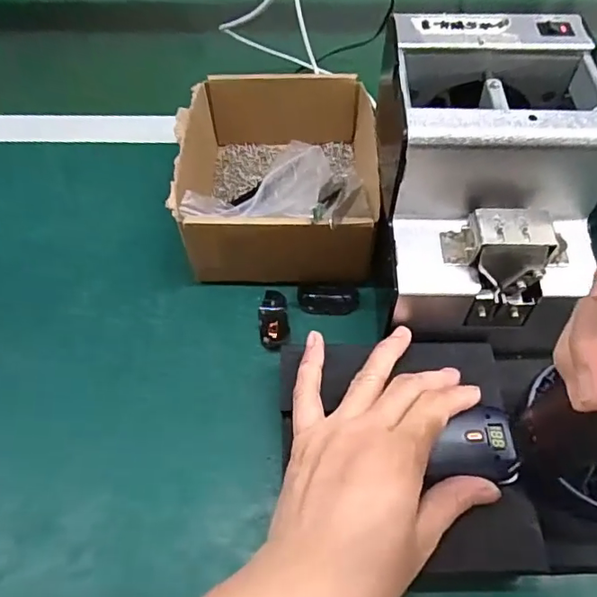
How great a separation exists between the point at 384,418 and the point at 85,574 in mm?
194

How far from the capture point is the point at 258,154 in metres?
0.50

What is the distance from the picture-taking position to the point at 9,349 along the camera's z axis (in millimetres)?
384

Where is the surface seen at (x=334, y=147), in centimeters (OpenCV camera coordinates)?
(3.4, -14.0, 49.6)

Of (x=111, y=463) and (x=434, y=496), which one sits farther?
(x=111, y=463)

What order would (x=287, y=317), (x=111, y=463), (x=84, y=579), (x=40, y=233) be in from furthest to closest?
(x=40, y=233) > (x=287, y=317) > (x=111, y=463) > (x=84, y=579)

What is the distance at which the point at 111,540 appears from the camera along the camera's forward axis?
31.7 cm

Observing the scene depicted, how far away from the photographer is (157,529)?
320 millimetres

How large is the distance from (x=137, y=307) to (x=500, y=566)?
0.30m

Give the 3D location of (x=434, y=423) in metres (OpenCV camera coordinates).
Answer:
(0.070, 0.064, 0.274)

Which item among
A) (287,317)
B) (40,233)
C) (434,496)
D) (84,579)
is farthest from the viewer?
(40,233)

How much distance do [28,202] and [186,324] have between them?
21.8 centimetres

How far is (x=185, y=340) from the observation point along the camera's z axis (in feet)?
1.30

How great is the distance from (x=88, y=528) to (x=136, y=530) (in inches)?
1.15

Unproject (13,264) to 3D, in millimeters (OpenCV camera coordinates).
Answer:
(-241, -29, 453)

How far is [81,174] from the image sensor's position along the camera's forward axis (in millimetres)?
514

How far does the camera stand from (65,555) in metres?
0.31

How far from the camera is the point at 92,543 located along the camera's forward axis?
0.32 metres

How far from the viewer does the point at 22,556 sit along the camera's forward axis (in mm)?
316

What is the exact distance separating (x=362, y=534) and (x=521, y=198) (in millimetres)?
232

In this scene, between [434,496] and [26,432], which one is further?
[26,432]

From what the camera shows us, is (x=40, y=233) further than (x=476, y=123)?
Yes

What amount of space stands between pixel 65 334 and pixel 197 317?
0.10 metres
